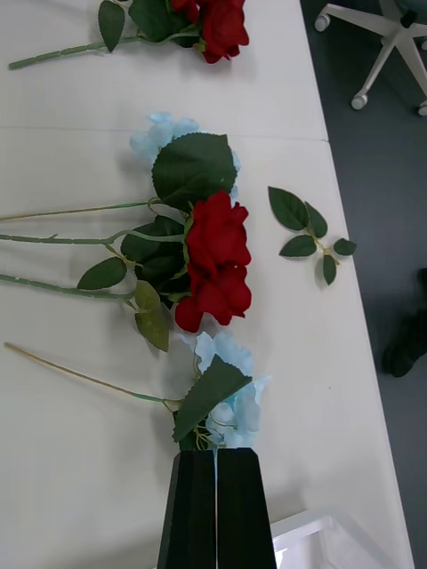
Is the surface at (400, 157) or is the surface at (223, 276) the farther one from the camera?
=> The surface at (400, 157).
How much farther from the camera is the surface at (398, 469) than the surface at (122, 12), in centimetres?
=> 96 centimeters.
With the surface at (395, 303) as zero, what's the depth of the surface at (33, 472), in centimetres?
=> -114 centimeters.
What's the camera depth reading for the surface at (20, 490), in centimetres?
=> 35 centimeters.
